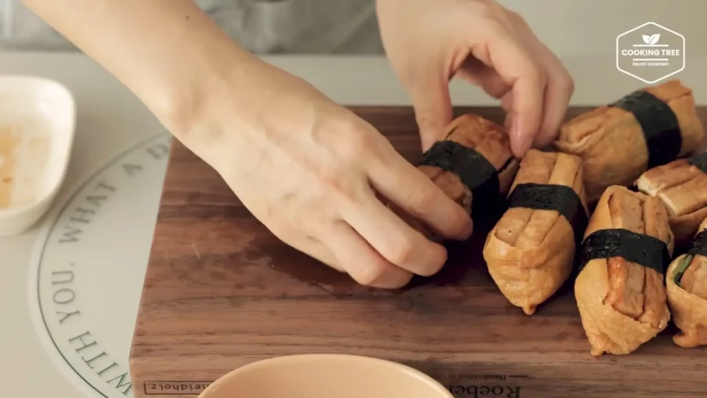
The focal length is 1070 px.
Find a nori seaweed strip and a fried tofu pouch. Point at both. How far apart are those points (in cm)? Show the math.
Nori seaweed strip: pixel (625, 249), depth ≈ 53.8 cm
Fried tofu pouch: pixel (623, 282), depth ≈ 52.7 cm
Offset in the image plane ≈ 1.6 cm
Depth offset = 53.8 - 52.7 = 1.1 cm
Total distance = sqrt(offset in the image plane^2 + depth offset^2) = sqrt(1.6^2 + 1.1^2) = 1.9 cm
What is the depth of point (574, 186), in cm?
57.4
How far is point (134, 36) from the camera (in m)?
0.547
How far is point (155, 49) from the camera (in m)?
0.545
